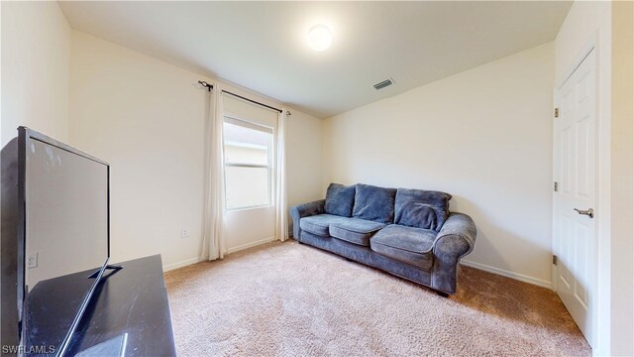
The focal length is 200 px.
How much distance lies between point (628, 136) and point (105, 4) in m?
3.45

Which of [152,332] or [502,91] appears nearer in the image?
[152,332]

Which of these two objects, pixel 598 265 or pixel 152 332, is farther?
pixel 598 265

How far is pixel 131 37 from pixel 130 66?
30 centimetres

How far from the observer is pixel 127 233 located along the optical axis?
6.57ft

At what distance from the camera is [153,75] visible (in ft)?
7.05

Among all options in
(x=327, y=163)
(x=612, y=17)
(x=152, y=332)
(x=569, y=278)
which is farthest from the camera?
(x=327, y=163)

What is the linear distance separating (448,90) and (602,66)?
57.4 inches

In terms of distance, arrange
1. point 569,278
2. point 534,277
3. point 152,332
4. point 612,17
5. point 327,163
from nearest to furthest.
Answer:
point 152,332, point 612,17, point 569,278, point 534,277, point 327,163

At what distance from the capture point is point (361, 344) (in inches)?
50.8

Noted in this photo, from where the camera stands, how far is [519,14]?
5.20 feet

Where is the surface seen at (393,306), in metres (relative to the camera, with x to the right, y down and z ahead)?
(0.64, 1.07, 1.66)

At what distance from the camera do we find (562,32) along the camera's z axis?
170 cm

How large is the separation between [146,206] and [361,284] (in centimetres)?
240

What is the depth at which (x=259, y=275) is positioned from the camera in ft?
7.09

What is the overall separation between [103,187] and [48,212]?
2.26 feet

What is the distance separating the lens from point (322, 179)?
412 centimetres

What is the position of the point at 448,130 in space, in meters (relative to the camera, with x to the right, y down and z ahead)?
(1.68, -0.62, 2.54)

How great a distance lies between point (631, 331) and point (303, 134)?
368 cm

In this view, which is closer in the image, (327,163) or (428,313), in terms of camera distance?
(428,313)

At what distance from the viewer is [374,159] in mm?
3297

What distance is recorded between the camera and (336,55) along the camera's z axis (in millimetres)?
2070

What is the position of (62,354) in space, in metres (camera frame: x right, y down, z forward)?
(-0.78, 0.54, 0.61)
